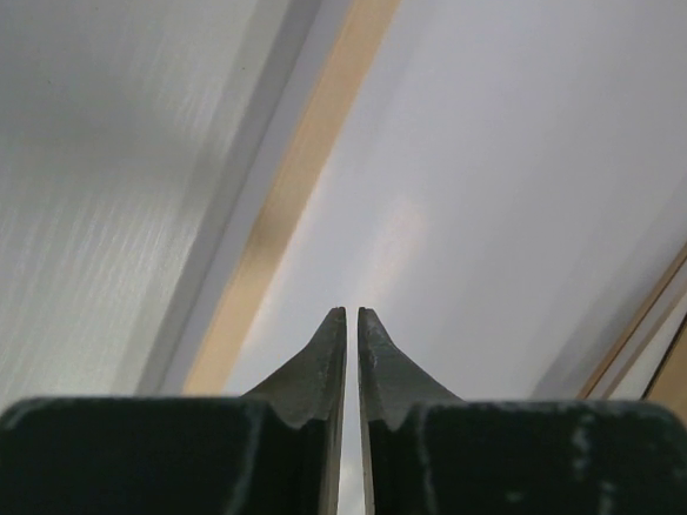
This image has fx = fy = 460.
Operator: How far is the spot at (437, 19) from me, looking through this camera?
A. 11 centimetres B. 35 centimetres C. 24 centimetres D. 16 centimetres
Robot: D
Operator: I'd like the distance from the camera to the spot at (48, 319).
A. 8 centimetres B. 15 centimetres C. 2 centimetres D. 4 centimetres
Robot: B
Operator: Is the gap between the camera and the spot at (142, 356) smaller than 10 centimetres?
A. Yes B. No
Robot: B
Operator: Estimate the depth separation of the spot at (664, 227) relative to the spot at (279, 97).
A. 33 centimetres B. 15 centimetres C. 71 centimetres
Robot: B
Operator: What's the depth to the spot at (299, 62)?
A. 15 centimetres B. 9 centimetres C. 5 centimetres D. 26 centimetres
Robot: A
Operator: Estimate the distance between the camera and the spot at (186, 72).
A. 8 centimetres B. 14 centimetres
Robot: B
